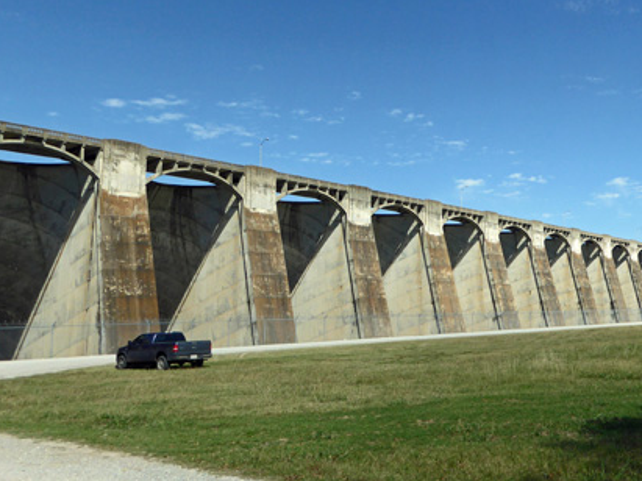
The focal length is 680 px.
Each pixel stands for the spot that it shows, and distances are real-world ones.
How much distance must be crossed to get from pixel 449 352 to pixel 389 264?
42291 millimetres

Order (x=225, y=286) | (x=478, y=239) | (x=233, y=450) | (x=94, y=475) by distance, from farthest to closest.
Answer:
(x=478, y=239), (x=225, y=286), (x=233, y=450), (x=94, y=475)

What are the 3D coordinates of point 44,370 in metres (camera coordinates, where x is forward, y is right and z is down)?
(25.81, -11.05, 5.27)

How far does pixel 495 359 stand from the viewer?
22799 millimetres

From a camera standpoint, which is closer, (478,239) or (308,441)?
(308,441)

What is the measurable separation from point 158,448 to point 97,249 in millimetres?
32645

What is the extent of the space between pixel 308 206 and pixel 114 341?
1113 inches

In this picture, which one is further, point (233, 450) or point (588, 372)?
point (588, 372)

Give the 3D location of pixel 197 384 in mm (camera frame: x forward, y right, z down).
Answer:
(19162, -3544, 4129)

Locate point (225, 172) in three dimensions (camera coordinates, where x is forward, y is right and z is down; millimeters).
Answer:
(50567, -7221, -5074)

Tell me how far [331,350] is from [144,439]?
23131 millimetres

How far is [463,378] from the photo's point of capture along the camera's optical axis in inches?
699

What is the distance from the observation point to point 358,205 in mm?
60506

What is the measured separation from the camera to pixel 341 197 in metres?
59.7

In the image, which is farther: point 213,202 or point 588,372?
point 213,202

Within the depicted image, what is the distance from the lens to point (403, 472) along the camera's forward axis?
27.5 ft

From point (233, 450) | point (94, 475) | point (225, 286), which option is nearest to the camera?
point (94, 475)

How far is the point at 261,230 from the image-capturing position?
168 feet

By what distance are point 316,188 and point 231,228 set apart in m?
9.00

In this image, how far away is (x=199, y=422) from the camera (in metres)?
12.7

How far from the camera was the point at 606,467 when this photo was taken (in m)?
8.21

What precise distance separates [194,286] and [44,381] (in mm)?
31306

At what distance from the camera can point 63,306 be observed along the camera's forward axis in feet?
136
